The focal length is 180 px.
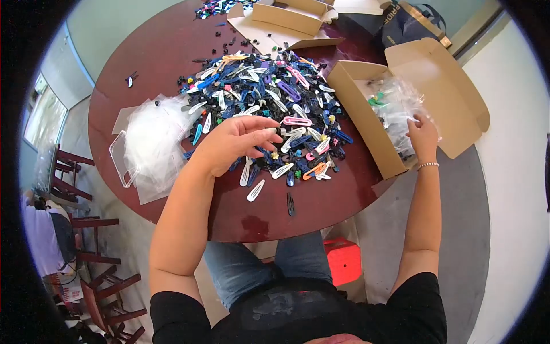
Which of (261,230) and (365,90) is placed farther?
(365,90)

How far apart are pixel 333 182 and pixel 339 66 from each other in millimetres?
296

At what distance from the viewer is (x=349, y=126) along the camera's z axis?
42.9 centimetres

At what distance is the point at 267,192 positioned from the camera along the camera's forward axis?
1.085 feet

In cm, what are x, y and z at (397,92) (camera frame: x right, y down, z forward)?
(34.5, -25.7, 44.5)

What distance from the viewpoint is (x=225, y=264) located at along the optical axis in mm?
449

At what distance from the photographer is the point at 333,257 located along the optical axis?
87.9 cm

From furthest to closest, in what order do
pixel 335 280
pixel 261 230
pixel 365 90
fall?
pixel 335 280, pixel 365 90, pixel 261 230

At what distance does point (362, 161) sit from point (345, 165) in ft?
0.187

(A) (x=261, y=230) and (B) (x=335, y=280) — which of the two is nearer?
(A) (x=261, y=230)

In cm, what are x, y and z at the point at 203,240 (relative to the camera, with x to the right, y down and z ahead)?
(-14.7, 11.5, 25.6)

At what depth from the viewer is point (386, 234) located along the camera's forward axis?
36.88 inches

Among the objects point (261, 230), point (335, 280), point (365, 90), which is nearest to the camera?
point (261, 230)

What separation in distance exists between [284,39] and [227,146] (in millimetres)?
499

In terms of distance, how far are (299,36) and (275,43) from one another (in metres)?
0.117

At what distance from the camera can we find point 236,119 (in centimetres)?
24.8

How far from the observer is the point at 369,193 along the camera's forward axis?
16.02 inches

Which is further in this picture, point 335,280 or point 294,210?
point 335,280

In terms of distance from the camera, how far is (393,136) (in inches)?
16.69

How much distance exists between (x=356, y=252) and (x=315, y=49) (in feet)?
3.490

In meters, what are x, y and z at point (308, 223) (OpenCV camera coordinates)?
(0.035, 0.099, 0.332)

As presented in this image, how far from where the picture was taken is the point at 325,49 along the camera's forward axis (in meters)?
0.586

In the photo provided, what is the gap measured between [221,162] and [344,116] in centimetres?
33.4
